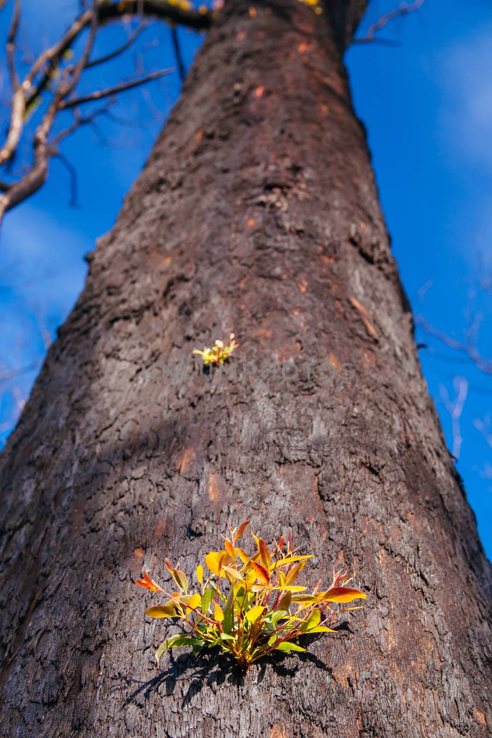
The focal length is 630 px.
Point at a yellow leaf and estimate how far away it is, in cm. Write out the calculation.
Position in the image: (340, 595)
Opposite edges: (318, 596), (364, 593)
Size in the image = sqrt((364 - 318)^2 + (596 - 593)^2) = 46 px
Actual size: about 4.7 cm
Distance = focal length * actual size / size in the image = 630 * 4.7 / 46 = 64.4 cm
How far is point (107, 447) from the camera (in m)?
0.924
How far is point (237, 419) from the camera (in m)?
0.869
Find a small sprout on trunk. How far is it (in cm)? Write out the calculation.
Position in the image: (249, 600)
Opposite edges: (145, 611), (360, 591)
Size in the image = sqrt((360 - 145)^2 + (611 - 591)^2) = 216 px
Actual size: about 22.4 cm
Distance = focal length * actual size / size in the image = 630 * 22.4 / 216 = 65.3 cm
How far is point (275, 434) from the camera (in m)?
0.846
